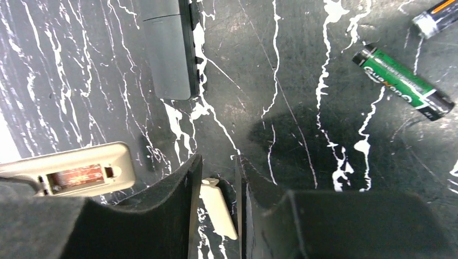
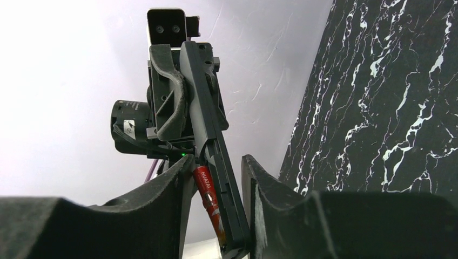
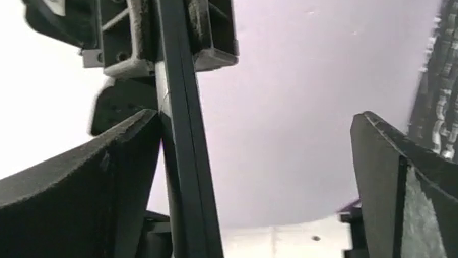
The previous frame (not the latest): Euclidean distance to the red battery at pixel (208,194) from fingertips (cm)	2.9
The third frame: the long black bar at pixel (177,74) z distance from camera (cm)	13.7
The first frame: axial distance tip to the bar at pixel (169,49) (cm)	6.6
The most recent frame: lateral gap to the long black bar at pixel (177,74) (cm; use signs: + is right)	-2.3
